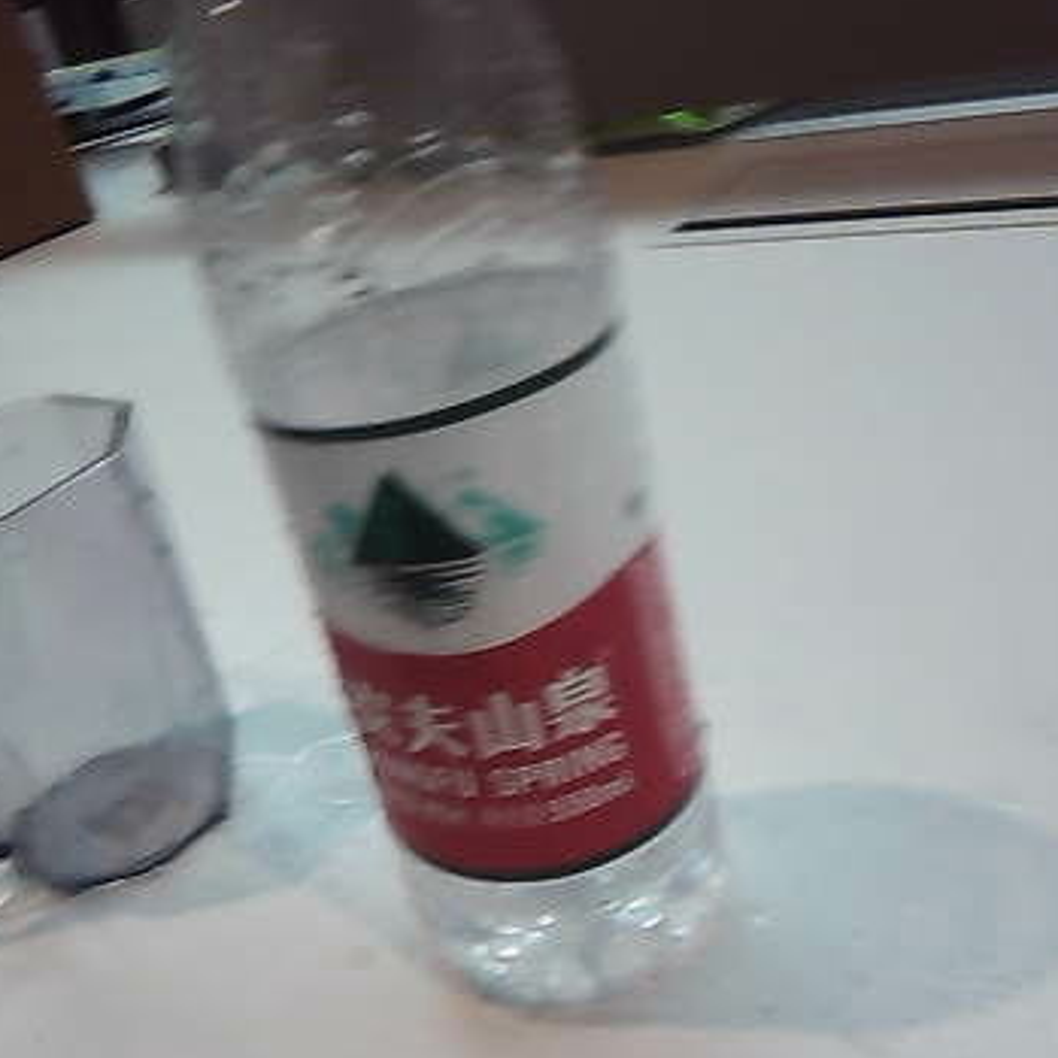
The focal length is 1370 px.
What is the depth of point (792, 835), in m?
0.29
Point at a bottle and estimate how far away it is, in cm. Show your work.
Location: (395, 216)
Endpoints: (282, 490), (636, 406)
Size in pixels = sqrt((636 - 282)^2 + (490 - 406)^2) = 364 px
True size: about 5.6 cm
Distance from the camera = focal length * true size / size in pixels = 1370 * 5.6 / 364 = 21.1 cm
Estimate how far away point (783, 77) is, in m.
0.69
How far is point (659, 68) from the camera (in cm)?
72.4
